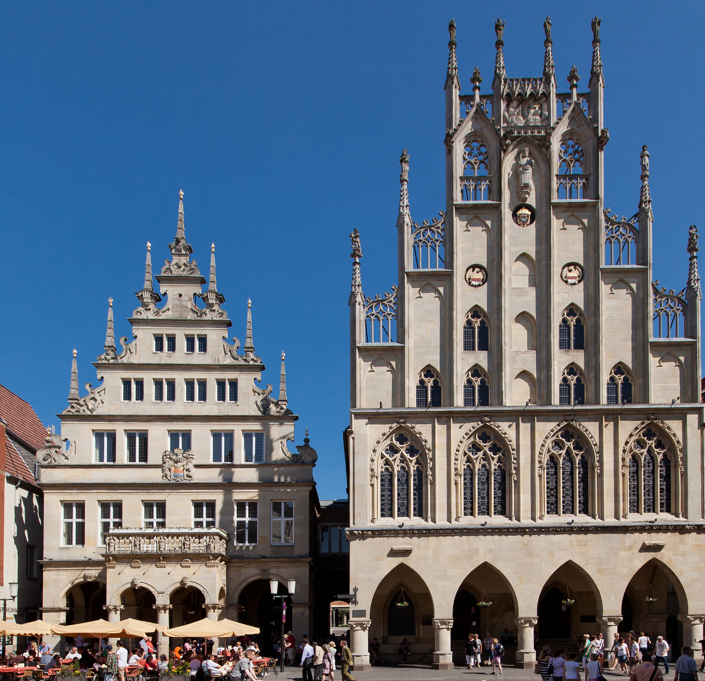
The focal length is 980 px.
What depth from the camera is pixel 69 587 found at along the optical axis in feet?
159

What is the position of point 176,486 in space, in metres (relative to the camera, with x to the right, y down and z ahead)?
(-8.71, 7.24, 49.23)

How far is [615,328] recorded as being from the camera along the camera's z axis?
44648 millimetres

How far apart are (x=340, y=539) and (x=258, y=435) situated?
1592 centimetres

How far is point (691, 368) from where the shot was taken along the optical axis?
144 ft

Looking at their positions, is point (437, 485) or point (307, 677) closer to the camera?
point (307, 677)

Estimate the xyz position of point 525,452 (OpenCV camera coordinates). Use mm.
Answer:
(7646, 4946, 43493)

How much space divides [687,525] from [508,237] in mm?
14984

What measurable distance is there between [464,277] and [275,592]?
16417 mm

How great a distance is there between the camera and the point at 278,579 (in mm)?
48529

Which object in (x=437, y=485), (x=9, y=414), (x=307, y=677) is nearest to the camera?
(x=307, y=677)

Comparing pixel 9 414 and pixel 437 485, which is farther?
pixel 9 414

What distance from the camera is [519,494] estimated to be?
43190 millimetres

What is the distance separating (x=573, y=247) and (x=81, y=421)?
2566cm

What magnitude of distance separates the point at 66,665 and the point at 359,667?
12075 mm

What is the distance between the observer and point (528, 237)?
4570cm

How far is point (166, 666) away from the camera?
35678 mm

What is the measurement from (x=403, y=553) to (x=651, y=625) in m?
12.5

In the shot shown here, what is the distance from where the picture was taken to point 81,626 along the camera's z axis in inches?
1453

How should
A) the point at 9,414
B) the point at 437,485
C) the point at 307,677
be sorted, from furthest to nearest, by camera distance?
the point at 9,414 → the point at 437,485 → the point at 307,677

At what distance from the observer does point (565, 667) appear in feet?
89.7

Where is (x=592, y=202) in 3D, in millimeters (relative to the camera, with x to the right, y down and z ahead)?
(11151, -6409, 45491)
